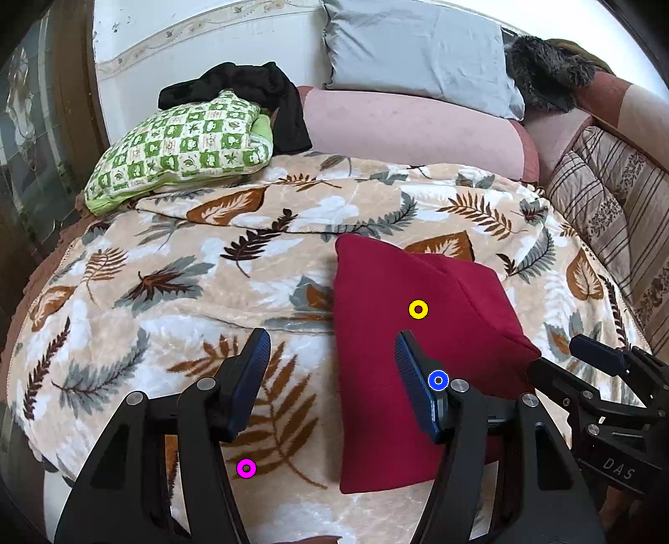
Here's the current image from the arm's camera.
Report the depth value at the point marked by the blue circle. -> About 0.079 metres
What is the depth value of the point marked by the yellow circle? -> About 0.236 metres
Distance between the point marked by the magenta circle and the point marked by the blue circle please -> About 0.193 metres
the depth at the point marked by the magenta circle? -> About 0.168 metres
